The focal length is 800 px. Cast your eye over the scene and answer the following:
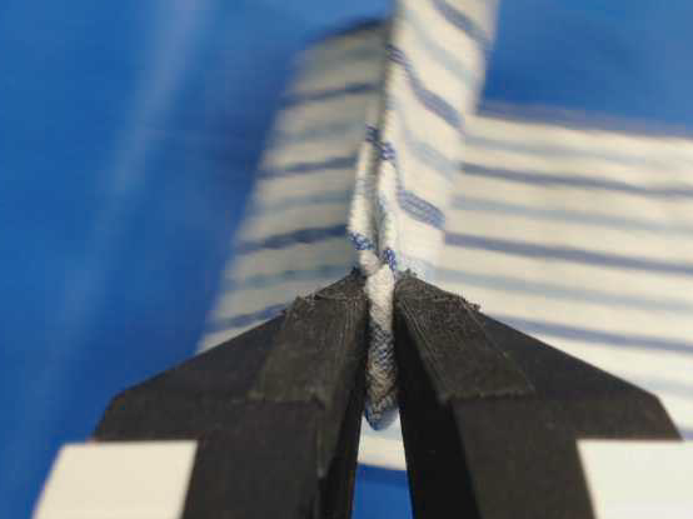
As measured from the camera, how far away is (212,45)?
0.311 m

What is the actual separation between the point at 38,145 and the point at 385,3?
0.144m

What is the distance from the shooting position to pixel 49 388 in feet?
0.842

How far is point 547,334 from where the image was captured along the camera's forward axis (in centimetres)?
24.5

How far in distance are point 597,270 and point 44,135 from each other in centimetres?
20.5

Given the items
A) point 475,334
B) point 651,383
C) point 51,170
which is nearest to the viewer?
point 475,334

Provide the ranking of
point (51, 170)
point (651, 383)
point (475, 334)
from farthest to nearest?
1. point (51, 170)
2. point (651, 383)
3. point (475, 334)

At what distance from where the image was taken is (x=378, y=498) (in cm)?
23.5

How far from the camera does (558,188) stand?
0.872 feet

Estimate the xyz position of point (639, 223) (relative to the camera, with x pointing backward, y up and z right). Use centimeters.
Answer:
(-25.9, 1.2, 9.6)

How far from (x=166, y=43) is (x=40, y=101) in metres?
0.054

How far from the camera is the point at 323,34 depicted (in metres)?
0.309

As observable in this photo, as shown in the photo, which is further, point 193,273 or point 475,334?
point 193,273

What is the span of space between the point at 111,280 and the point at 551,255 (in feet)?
0.482

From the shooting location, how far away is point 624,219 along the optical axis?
260 millimetres

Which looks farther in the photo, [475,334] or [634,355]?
[634,355]

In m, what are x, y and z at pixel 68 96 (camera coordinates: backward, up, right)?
(-0.306, 0.063, -0.107)

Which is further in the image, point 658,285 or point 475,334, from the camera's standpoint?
point 658,285

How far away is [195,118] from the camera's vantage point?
297 millimetres

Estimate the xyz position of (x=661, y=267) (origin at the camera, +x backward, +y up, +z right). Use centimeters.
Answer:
(-25.2, -0.2, 10.0)

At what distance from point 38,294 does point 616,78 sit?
219mm

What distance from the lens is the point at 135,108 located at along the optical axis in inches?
11.85

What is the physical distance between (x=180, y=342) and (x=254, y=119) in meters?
0.088
